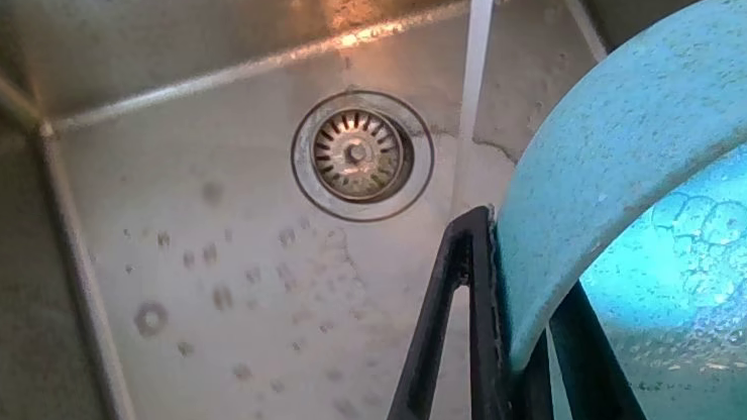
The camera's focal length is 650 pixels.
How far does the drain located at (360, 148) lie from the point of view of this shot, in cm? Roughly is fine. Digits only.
54

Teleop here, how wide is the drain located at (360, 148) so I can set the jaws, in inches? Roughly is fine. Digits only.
5

